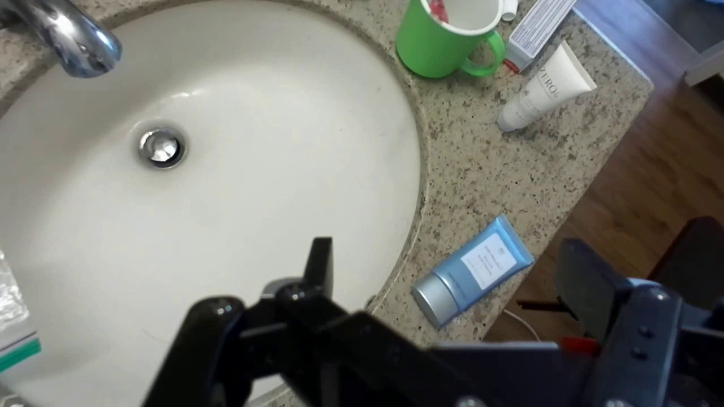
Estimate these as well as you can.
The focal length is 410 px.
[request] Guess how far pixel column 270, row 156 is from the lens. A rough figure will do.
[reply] 18 in.
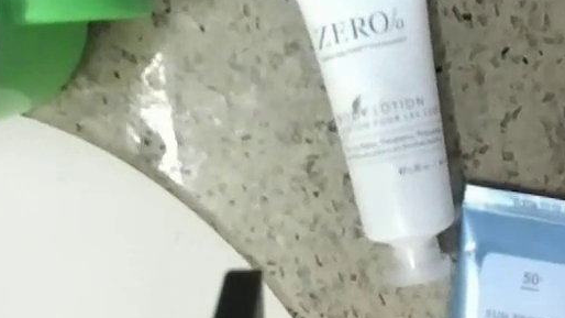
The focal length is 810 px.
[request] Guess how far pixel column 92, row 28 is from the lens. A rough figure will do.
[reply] 11 in.
